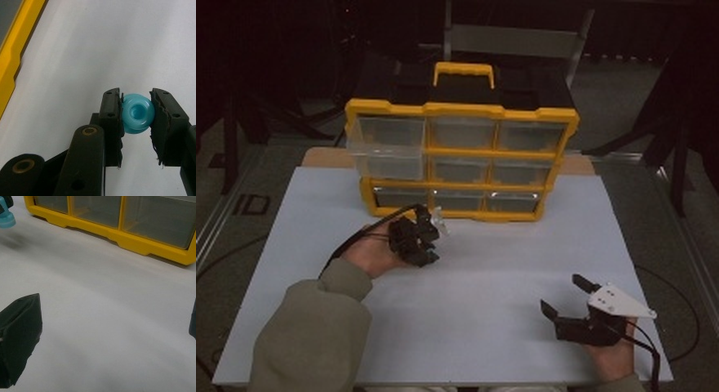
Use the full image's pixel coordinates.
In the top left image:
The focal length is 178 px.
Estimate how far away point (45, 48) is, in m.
0.19
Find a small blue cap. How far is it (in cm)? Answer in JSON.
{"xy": [136, 113], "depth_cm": 9.8}
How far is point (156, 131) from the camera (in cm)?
9.2
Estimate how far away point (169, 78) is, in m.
0.18
